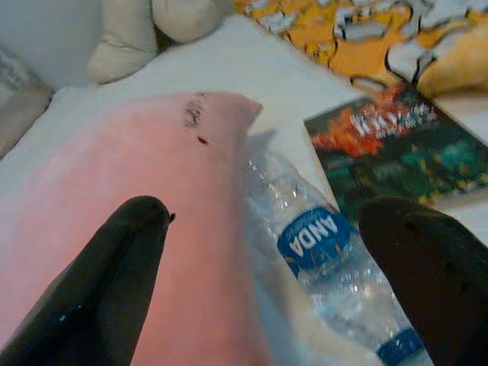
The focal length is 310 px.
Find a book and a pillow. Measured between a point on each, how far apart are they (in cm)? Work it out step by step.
Book: at (386, 144), depth ≈ 32.4 cm
Pillow: at (171, 149), depth ≈ 23.7 cm
Offset in the image plane ≈ 20.5 cm
Depth offset = 32.4 − 23.7 = 8.7 cm
Distance = √(offset in the image plane² + depth offset²) = √(20.5² + 8.7²) = 22.3 cm
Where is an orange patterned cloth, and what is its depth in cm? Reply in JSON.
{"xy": [377, 42], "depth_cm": 48.7}
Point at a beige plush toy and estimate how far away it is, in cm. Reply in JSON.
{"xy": [127, 46], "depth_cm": 97.8}
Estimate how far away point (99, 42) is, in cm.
101.1
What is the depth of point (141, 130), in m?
0.255
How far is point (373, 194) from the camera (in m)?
0.283
